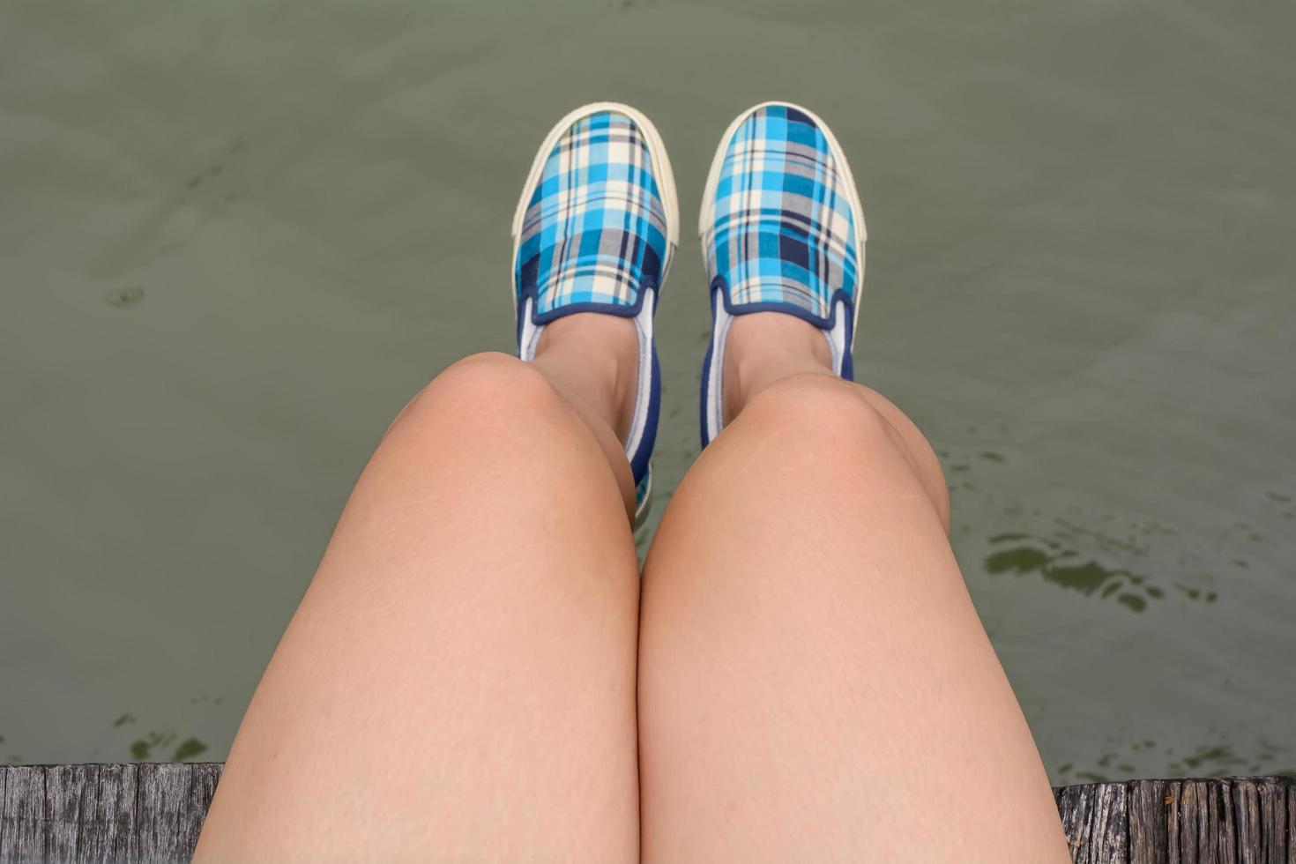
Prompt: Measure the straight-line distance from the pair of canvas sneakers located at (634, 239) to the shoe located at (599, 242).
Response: 2.1 cm

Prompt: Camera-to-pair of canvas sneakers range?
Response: 80.8 cm

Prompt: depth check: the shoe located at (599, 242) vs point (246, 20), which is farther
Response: point (246, 20)

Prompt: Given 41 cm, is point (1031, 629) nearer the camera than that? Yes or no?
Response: no

